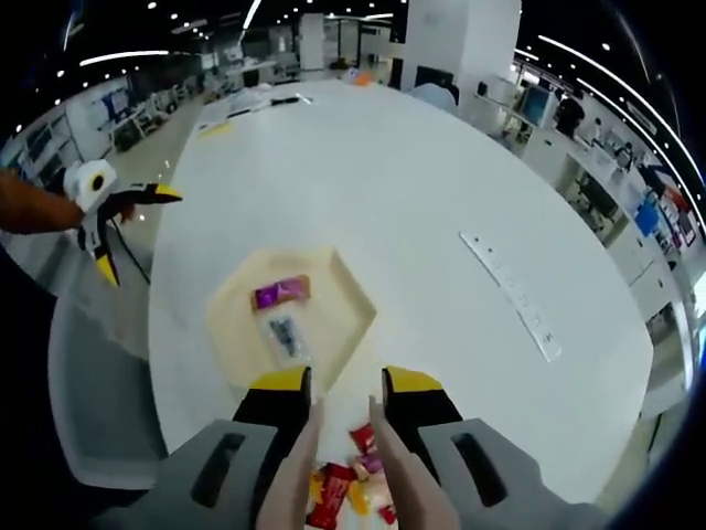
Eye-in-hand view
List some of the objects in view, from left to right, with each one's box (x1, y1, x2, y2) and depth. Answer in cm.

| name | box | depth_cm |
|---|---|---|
| yellow object | [156, 184, 182, 199] | 25.9 |
| beige hexagonal tray | [207, 247, 376, 395] | 29.5 |
| yellow object | [250, 365, 308, 391] | 9.0 |
| purple candy packet | [250, 275, 310, 312] | 30.6 |
| clear plastic packet | [257, 306, 311, 369] | 27.2 |
| red candy packet | [350, 423, 376, 455] | 20.9 |
| orange object | [354, 72, 373, 86] | 117.0 |
| purple candy packet | [356, 453, 383, 475] | 18.8 |
| yellow object | [386, 367, 443, 392] | 9.3 |
| white power strip | [459, 232, 561, 362] | 31.3 |

